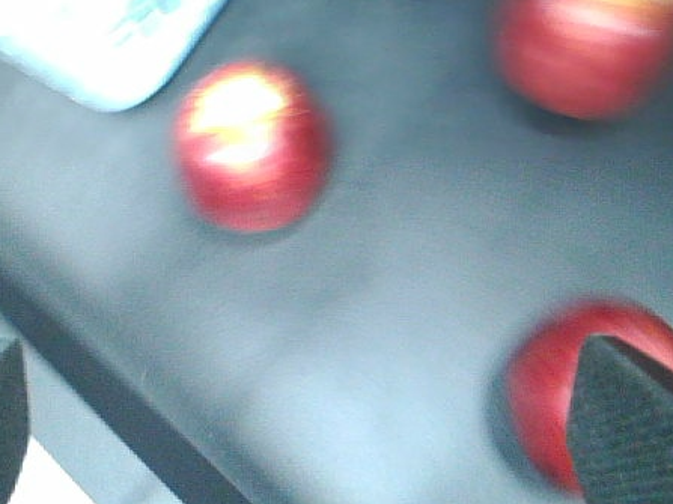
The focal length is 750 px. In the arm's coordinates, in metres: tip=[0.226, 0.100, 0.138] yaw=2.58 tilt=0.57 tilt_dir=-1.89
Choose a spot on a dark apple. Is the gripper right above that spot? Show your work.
Dark apple: at (252, 142)
Where the gripper would land: (368, 362)
Offset right in the picture ≈ -0.044 m
Offset up in the picture ≈ 0.089 m
Picture right, in the arm's axes = (cos(yaw), sin(yaw)) = (cos(2.58), sin(2.58)) = (-0.846, 0.533)
Picture up, in the arm's axes = (-sin(yaw), cos(yaw)) = (-0.533, -0.846)
Move = offset right * picture right + offset up * picture up = -0.044 * (-0.846, 0.533) + 0.089 * (-0.533, -0.846) = (-0.010, -0.099) m
New position = tip + move = (0.226, 0.100) + (-0.010, -0.099) = (0.216, 0.001) m
Length of the move = sqrt((-0.010)^2 + (-0.099)^2) = 0.100 m
Lined up (within 0.02 m)? 0.100 >= 0.02, so no
